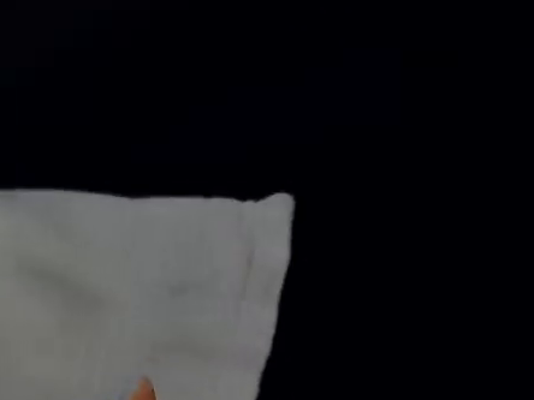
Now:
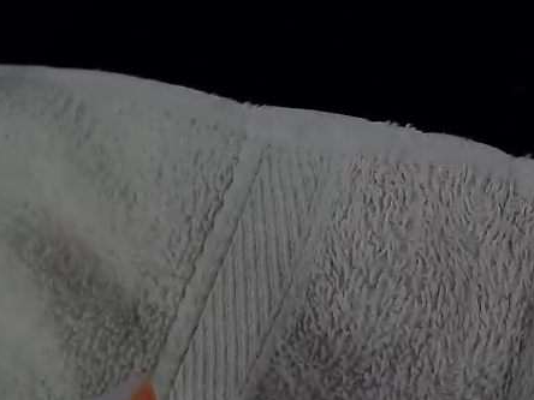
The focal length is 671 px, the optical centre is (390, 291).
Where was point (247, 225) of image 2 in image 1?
[143, 247]
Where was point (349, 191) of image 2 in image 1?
[185, 226]
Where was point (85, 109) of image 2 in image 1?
[60, 207]
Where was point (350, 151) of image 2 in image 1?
[185, 211]
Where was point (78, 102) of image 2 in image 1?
[55, 204]
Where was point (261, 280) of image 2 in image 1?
[150, 268]
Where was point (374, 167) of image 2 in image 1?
[195, 215]
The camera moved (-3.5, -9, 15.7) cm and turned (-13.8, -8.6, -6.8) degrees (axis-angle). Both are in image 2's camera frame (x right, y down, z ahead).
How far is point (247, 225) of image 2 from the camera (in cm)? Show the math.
In image 1: (143, 247)
Lens distortion: too large to triangulate
Estimated depth ~ 14.2 cm
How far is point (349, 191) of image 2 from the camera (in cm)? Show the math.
In image 1: (185, 226)
Lens distortion: too large to triangulate
Estimated depth ~ 13.7 cm
